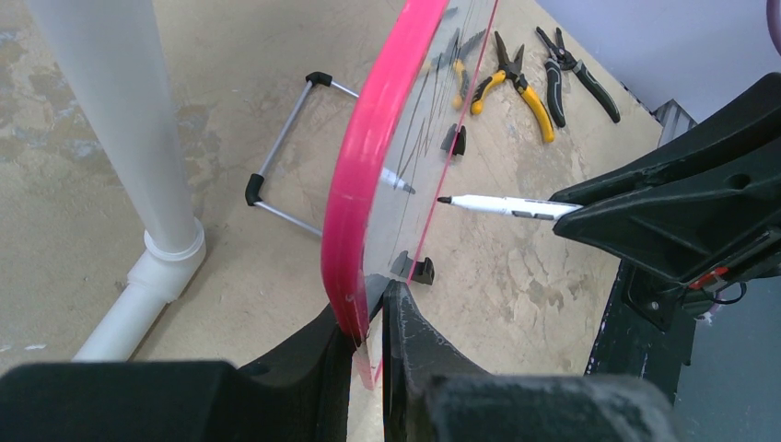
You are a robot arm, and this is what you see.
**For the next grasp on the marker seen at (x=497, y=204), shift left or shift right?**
right

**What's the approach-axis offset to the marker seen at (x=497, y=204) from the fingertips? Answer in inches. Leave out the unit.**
2.4

